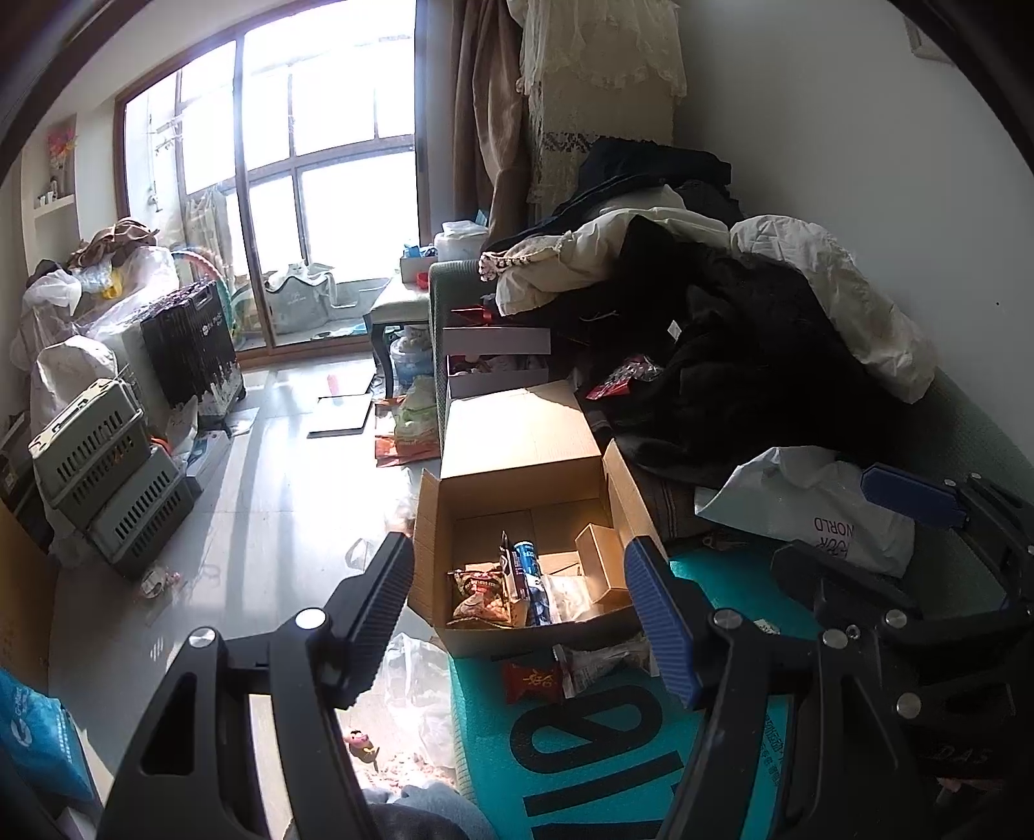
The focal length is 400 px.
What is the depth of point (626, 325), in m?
0.735
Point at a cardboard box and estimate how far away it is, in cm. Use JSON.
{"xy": [525, 470], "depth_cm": 55.3}
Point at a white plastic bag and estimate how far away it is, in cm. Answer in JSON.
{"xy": [418, 689], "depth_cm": 54.5}
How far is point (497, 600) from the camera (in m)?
0.447
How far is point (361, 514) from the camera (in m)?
1.112
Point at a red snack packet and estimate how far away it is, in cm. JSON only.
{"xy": [522, 680], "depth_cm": 36.1}
